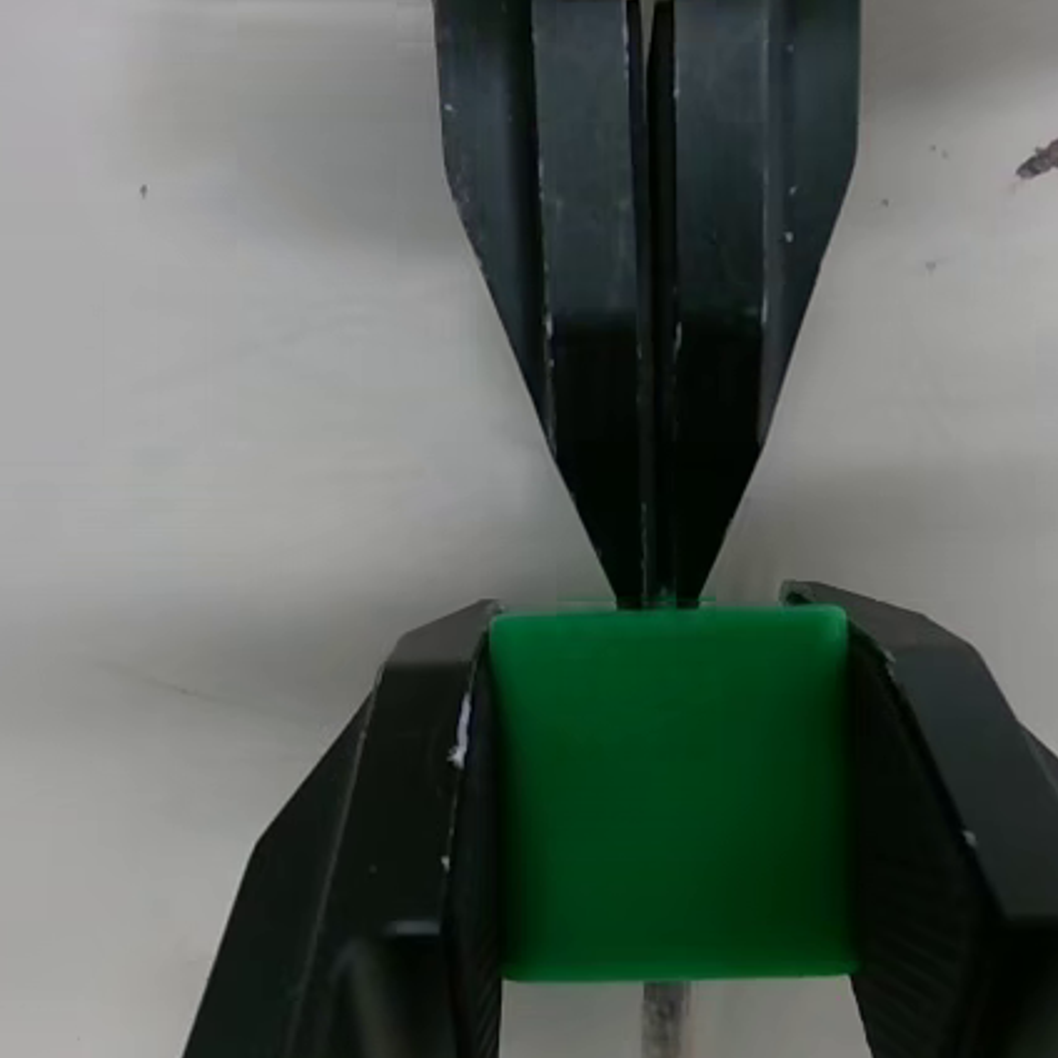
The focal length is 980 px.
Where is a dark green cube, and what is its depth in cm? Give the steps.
Pixel: (667, 799)
Edge pixels: (668, 609), (676, 979)
Size in pixels = √((676 - 668)² + (979 - 609)²) = 370 px
Actual size ≈ 2.9 cm
Distance from the camera = focal length × actual size / size in pixels = 980 × 2.9 / 370 = 7.7 cm
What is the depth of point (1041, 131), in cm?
10.6
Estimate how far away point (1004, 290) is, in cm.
10.4
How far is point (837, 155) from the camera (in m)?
0.075
